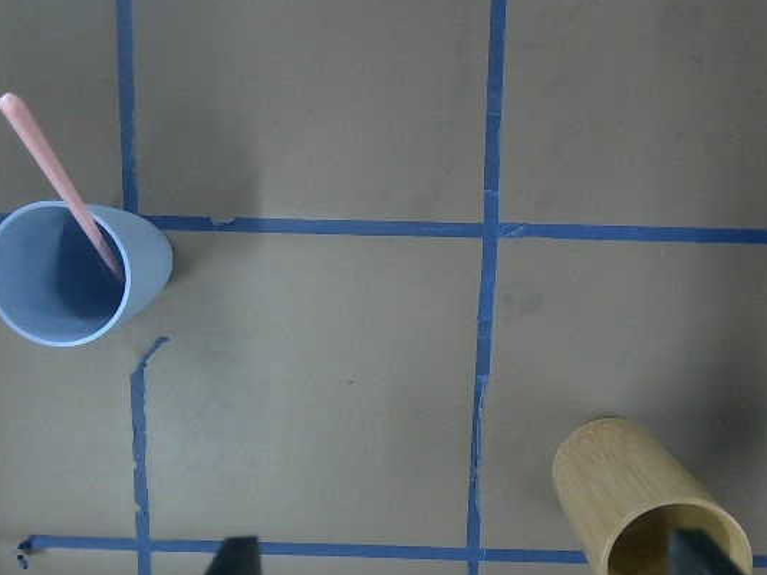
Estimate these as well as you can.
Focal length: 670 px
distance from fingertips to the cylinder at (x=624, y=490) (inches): 9.6
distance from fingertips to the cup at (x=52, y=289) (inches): 13.5
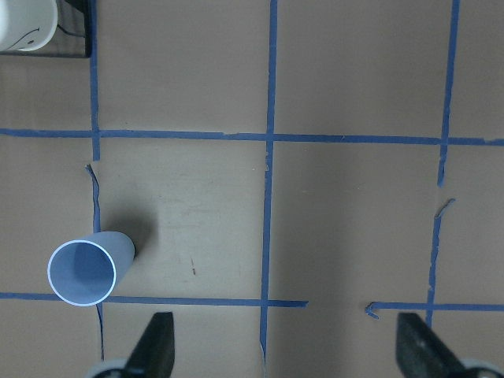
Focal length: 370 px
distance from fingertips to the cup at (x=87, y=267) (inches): 16.1
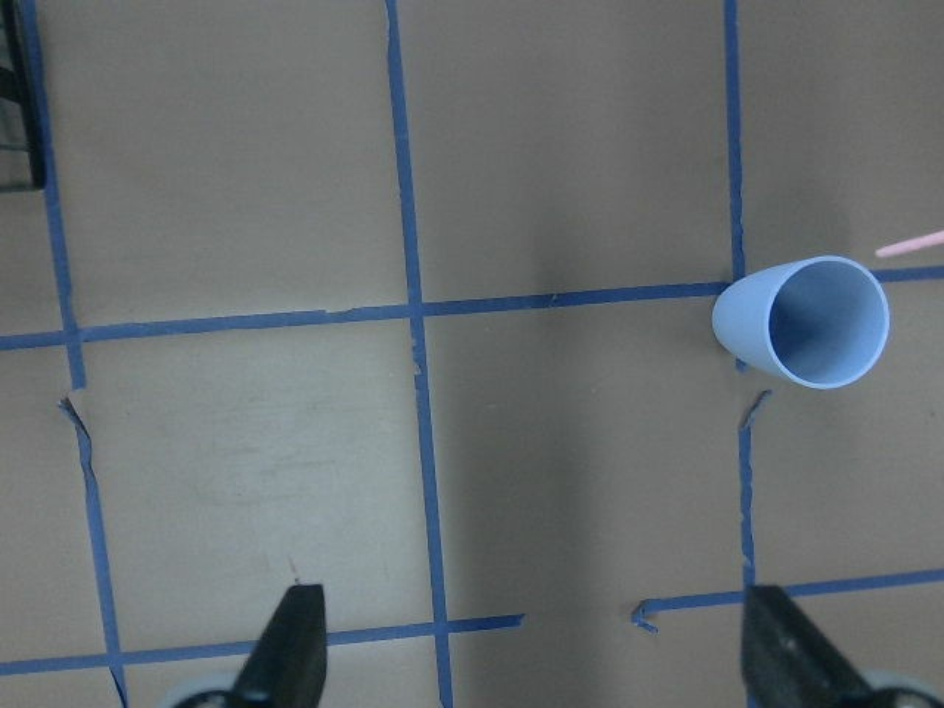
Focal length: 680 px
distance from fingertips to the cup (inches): 15.9
